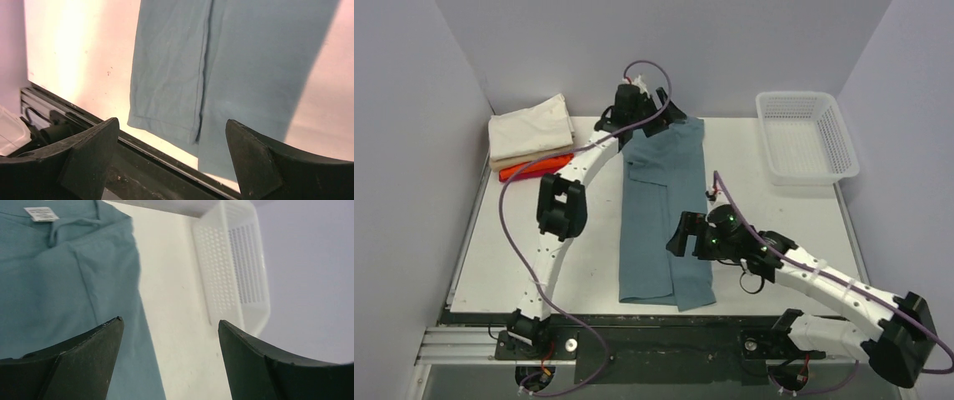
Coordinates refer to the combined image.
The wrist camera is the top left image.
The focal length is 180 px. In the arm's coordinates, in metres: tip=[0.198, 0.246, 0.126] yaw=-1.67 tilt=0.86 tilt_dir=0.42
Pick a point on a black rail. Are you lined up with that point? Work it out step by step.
Black rail: at (138, 154)
Going straight down, the gripper lands at: (218, 100)
Error right in the image ≈ -0.157 m
Error up in the image ≈ -0.120 m
Image right, in the arm's axes = (cos(yaw), sin(yaw)) = (cos(-1.67), sin(-1.67)) = (-0.099, -0.995)
Image up, in the arm's axes = (-sin(yaw), cos(yaw)) = (0.995, -0.099)
Move = error right × image right + error up × image up = -0.157 × (-0.099, -0.995) + (-0.120) × (0.995, -0.099) = (-0.104, 0.168) m
Goal = tip + move = (0.198, 0.246) + (-0.104, 0.168) = (0.094, 0.414) m
Length of the move = √((-0.104)² + 0.168²) = 0.198 m
Lined up (within 0.02 m)? 0.198 ≥ 0.02, so no
